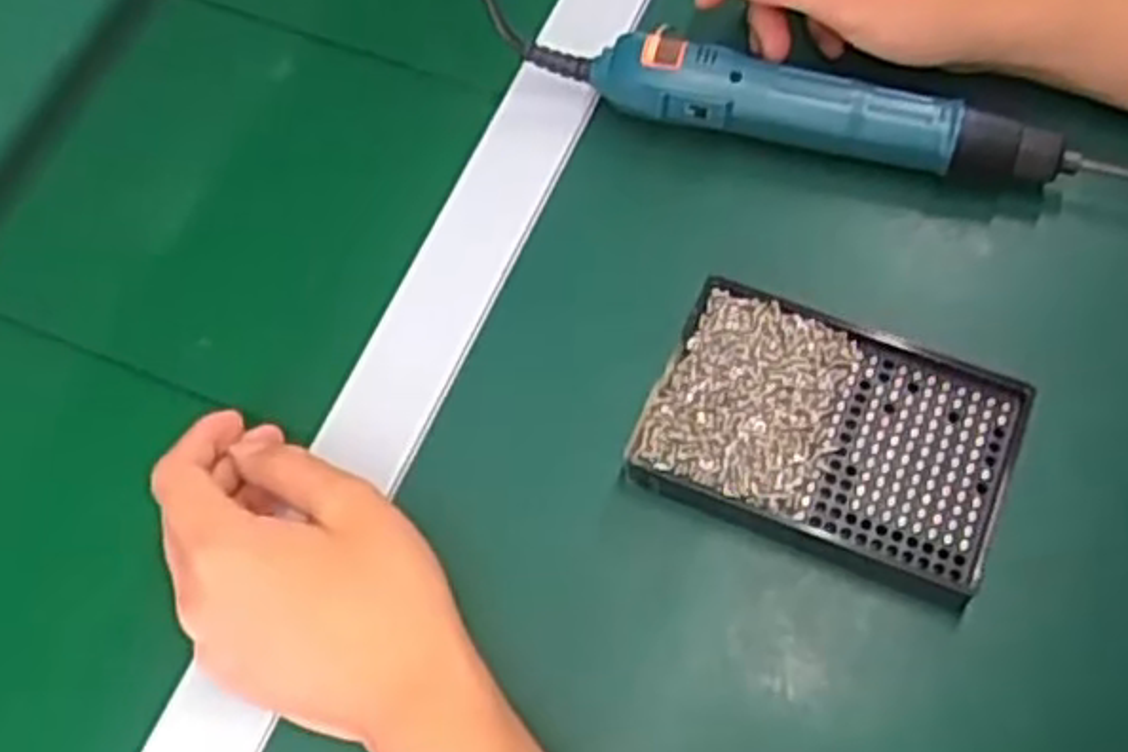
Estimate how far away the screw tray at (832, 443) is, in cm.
46.4
